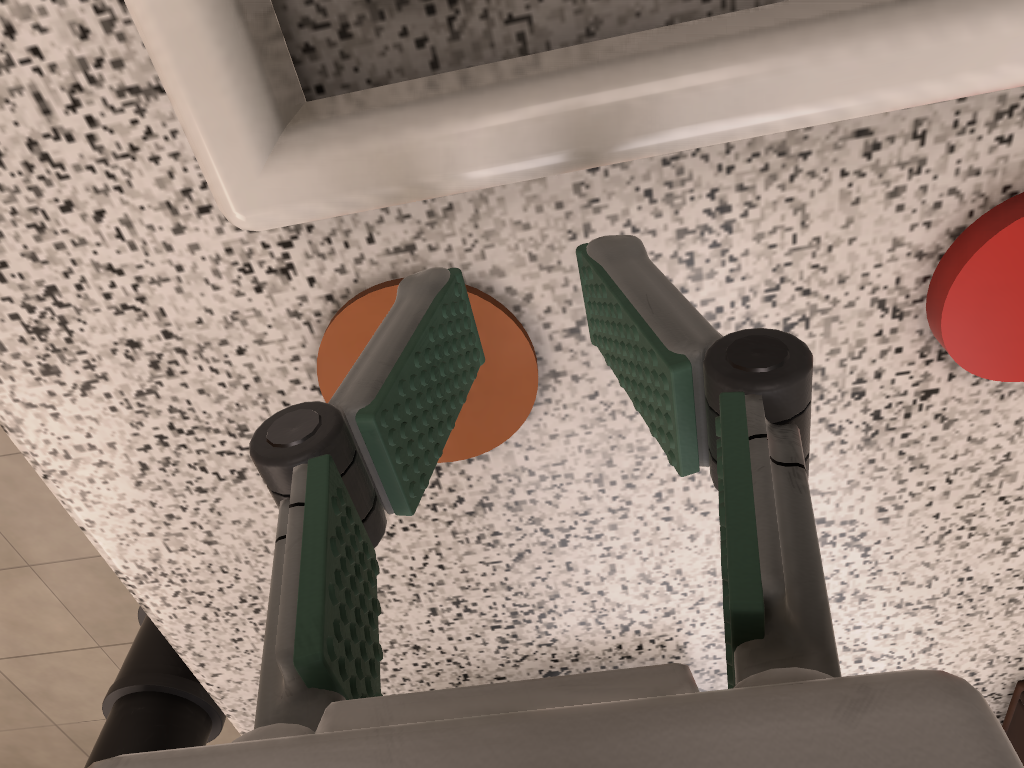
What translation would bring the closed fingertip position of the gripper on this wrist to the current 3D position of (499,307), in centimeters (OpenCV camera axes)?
(-0.7, -1.0, 6.5)

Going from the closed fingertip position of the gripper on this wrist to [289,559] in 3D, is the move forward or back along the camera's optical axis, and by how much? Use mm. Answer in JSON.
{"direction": "back", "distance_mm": 58}

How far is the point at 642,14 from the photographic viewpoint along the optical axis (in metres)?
0.18

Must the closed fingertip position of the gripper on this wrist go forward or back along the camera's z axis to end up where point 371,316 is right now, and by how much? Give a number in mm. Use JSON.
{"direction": "forward", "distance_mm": 66}

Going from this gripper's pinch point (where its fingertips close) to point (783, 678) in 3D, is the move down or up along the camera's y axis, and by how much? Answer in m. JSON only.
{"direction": "down", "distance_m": 0.041}

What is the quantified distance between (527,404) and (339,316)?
6.6 cm

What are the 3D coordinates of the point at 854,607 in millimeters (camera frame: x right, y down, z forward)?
(142, 92, 310)

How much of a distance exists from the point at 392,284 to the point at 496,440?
0.07 meters

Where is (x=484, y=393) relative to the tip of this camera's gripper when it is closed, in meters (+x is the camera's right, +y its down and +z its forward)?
(-0.012, 0.015, 0.083)

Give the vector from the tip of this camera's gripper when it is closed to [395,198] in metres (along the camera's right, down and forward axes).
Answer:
(-0.030, -0.029, 0.010)

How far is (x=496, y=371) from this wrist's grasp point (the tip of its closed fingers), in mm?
79

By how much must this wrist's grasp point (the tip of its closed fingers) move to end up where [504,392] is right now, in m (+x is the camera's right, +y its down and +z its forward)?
(-0.006, 0.015, 0.082)

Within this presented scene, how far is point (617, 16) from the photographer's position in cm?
17.9

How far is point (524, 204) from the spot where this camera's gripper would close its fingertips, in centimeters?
6.2

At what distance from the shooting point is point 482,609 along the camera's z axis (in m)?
0.31

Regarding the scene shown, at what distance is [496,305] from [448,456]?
0.202ft

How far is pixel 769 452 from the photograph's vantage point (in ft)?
0.34

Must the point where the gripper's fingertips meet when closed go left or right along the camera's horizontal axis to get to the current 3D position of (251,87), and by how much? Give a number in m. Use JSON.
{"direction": "left", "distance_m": 0.057}

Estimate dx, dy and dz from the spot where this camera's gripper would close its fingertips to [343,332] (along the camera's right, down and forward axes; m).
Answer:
(-0.055, -0.003, 0.069)

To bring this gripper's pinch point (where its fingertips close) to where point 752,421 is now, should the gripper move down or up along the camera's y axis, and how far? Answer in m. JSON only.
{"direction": "down", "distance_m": 0.018}
